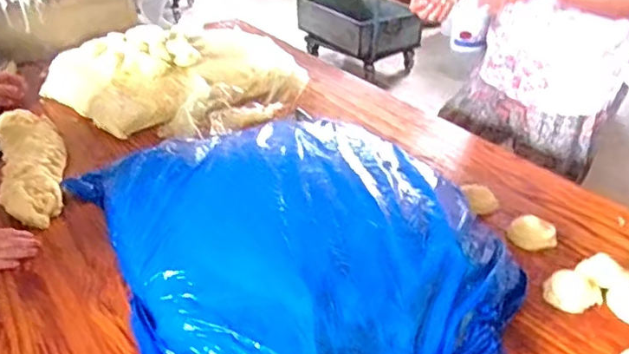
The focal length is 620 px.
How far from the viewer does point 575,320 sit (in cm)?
97.7

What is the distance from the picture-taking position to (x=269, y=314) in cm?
85.5

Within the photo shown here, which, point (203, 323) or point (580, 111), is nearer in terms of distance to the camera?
point (203, 323)

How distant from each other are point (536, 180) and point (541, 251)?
277 millimetres

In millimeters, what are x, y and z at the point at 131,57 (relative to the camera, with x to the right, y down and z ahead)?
(-527, -341, 1758)

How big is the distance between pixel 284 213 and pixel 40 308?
1.445 ft

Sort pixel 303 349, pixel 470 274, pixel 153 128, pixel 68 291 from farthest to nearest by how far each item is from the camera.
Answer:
pixel 153 128
pixel 68 291
pixel 470 274
pixel 303 349

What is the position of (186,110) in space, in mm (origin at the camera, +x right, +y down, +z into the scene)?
(-327, -168, 1565)

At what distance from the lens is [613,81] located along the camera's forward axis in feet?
5.021

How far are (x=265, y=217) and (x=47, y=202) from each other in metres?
0.518

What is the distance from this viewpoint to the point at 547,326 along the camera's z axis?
955 mm

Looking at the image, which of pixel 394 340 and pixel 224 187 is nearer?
pixel 394 340

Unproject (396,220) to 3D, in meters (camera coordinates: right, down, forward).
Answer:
(0.129, 0.071, 0.997)

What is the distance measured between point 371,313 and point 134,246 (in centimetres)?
43.3

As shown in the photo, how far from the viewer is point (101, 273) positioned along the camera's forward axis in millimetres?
1070

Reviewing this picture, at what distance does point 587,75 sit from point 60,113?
138.6cm

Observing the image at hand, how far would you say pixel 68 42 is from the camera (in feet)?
6.840

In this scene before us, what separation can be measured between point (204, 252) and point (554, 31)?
1033mm

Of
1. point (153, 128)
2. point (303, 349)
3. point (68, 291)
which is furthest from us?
point (153, 128)

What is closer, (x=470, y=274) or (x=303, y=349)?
(x=303, y=349)

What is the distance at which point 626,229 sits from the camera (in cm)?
115.8

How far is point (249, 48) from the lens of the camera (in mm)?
1956

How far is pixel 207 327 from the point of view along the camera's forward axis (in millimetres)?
846
